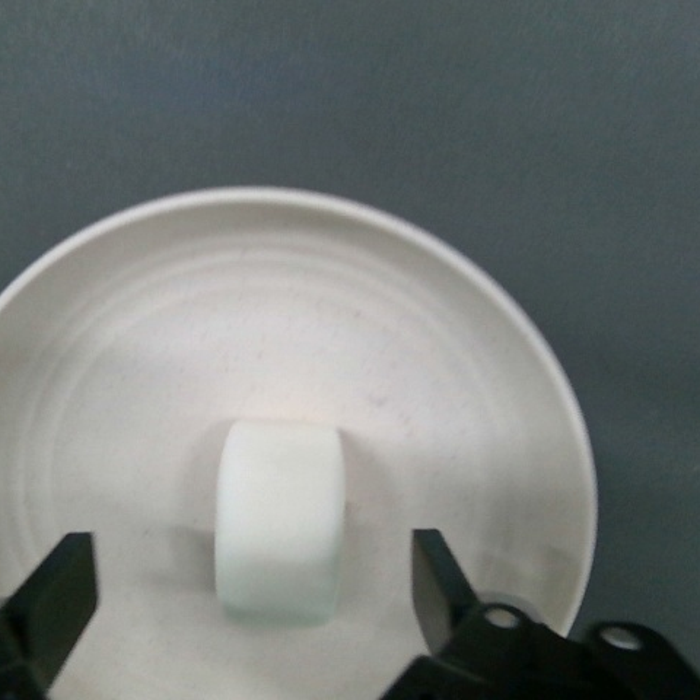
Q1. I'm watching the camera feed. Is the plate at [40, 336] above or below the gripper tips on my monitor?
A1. In the image, the plate at [40, 336] is above the gripper tips.

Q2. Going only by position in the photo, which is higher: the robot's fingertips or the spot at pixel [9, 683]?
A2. In the photo, the robot's fingertips appear higher than the spot at pixel [9, 683].

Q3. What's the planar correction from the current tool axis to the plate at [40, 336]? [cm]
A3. You'd move 6.6 cm left and 6.8 cm up.

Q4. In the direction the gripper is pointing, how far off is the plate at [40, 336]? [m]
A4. 0.012 m from the fingertips.

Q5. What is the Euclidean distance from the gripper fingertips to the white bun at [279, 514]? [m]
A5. Something like 0.017 m.

